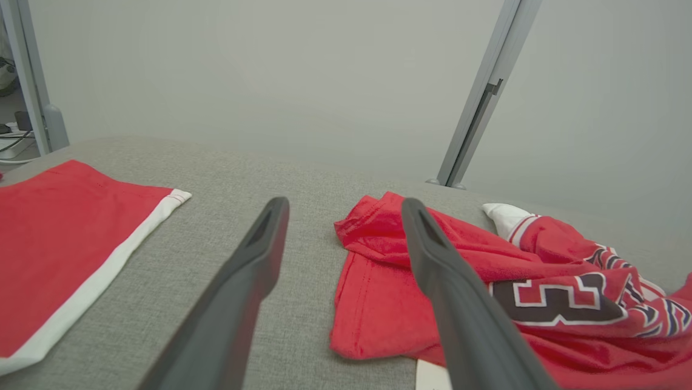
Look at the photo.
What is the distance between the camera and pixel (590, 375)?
18.5 centimetres
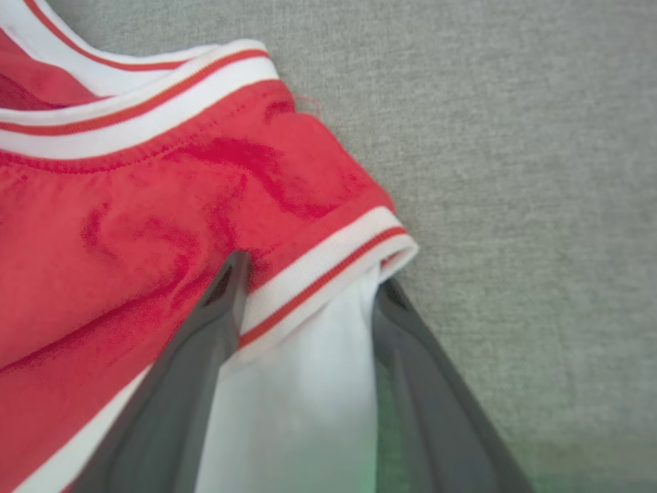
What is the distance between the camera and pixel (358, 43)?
11.2 centimetres
